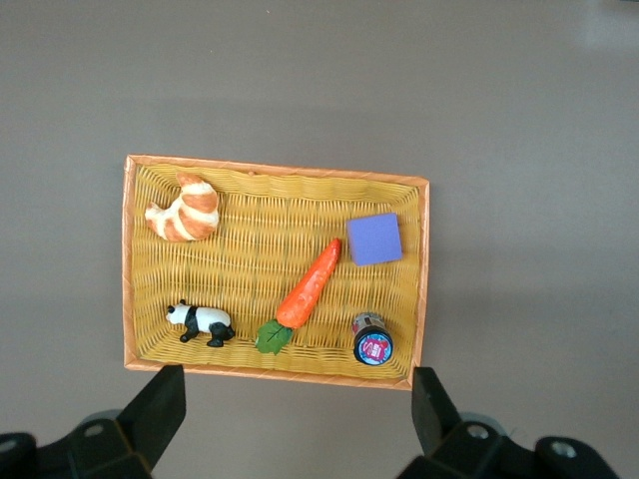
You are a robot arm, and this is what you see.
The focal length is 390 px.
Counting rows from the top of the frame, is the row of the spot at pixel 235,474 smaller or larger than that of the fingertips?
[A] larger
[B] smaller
[A]
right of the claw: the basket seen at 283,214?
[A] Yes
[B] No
[B]
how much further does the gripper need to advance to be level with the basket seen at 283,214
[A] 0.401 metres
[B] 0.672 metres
[A]
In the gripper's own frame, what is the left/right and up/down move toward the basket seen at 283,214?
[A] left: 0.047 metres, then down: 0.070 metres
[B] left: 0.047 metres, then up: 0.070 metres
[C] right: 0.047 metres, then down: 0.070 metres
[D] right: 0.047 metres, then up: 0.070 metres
[B]
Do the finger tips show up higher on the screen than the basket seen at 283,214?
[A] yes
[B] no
[B]
